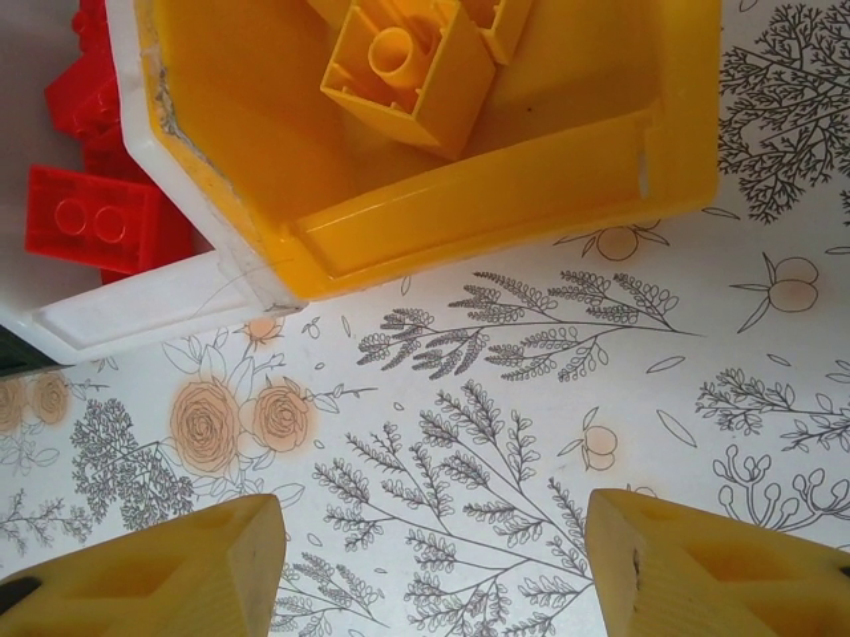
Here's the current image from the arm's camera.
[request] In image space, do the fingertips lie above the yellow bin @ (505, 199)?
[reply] no
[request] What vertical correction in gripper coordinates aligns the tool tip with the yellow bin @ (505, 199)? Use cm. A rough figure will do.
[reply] up: 4 centimetres
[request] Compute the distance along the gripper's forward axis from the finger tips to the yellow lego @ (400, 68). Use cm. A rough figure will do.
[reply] 8 centimetres
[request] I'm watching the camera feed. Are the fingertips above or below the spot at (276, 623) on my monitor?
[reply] above
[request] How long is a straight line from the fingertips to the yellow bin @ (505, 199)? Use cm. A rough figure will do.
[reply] 8 centimetres
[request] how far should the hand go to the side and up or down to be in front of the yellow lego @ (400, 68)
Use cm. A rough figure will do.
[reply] left: 1 centimetre, up: 7 centimetres
